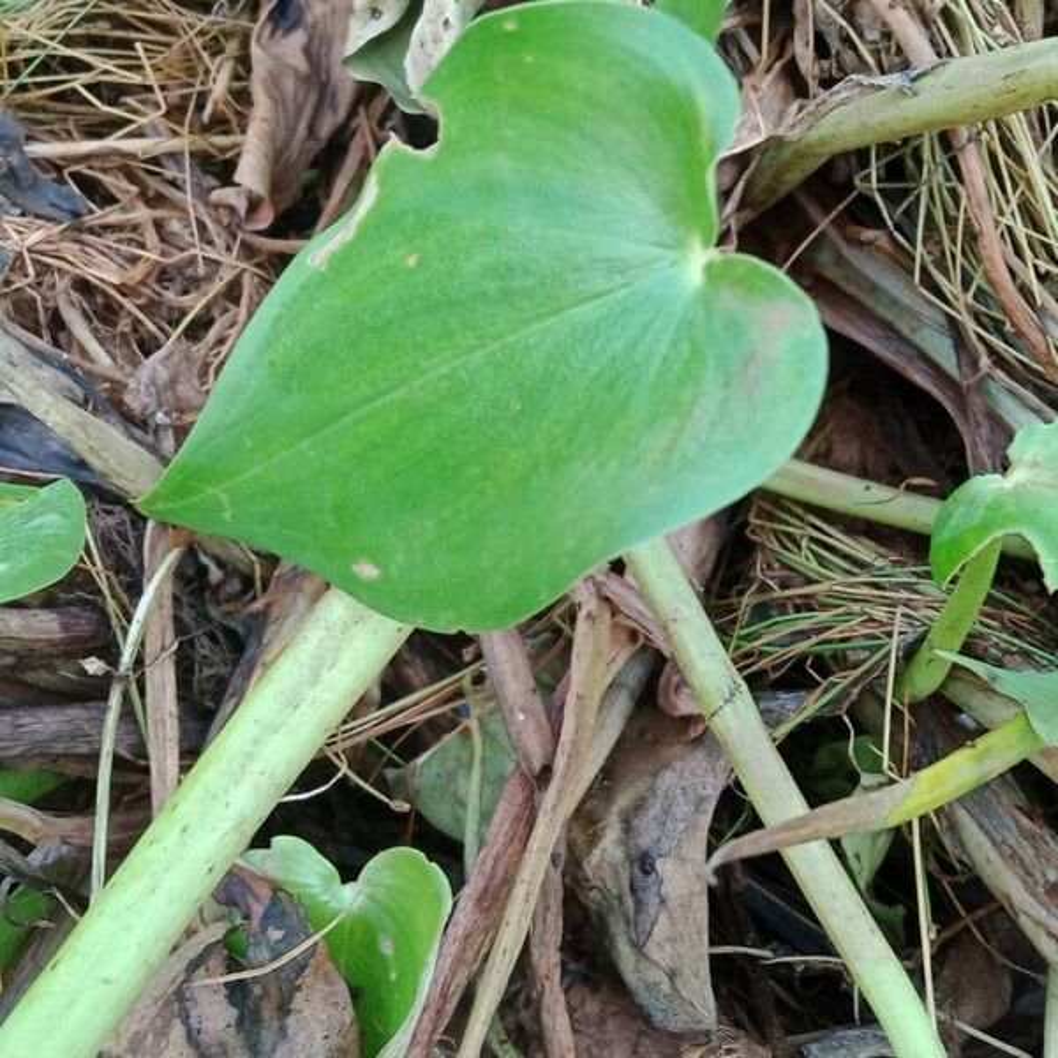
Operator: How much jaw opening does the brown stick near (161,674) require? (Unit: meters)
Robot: 0.007
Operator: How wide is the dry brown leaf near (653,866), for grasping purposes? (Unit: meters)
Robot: 0.027
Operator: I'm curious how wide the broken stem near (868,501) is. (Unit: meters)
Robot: 0.008
